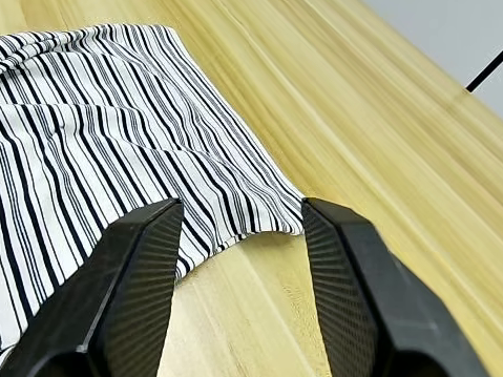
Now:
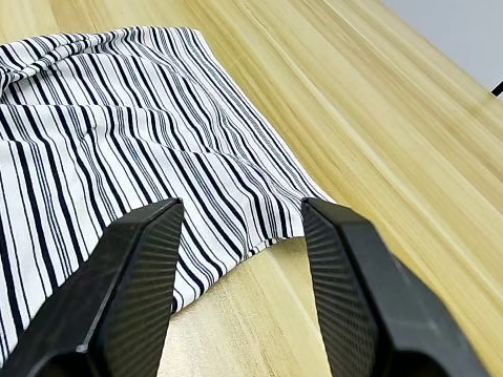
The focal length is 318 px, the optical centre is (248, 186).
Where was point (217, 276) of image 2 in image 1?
[185, 271]
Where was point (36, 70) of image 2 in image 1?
[2, 70]
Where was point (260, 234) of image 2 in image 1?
[230, 230]
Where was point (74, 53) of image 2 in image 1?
[42, 51]
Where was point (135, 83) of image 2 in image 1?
[106, 81]
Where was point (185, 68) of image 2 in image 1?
[158, 66]
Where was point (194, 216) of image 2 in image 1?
hidden
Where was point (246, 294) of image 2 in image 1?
[214, 288]
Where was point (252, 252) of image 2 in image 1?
[222, 247]
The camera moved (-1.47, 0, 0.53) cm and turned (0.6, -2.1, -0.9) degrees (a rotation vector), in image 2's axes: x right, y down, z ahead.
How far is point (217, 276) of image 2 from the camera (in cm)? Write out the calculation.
Same point in image 1: (185, 271)
Lens distortion: small
With the camera's turn undone = (185, 271) rotated by (-0.6, 2.1, 0.9) degrees = (196, 273)
Parallax in x = 196 − 217 = -21 px
Pixels from centre = 196 − 248 = -52 px
Depth = (focal length × move right − pixels from centre × move ahead) ÷ parallax = (318 × (-1.47) − (-52) × 0.53) ÷ (-21) = (-467.46 − (-27.56)) ÷ (-21) = -439.9 ÷ (-21) = 20.9 cm
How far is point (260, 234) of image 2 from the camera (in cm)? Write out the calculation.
Same point in image 1: (230, 230)
Lens distortion: small
With the camera's turn undone = (230, 230) rotated by (-0.6, 2.1, 0.9) degrees = (241, 233)
Parallax in x = 241 − 260 = -19 px
Pixels from centre = 241 − 248 = -7 px
Depth = (focal length × move right − pixels from centre × move ahead) ÷ parallax = (318 × (-1.47) − (-7) × 0.53) ÷ (-19) = (-467.46 − (-3.71)) ÷ (-19) = -463.75 ÷ (-19) = 24.4 cm
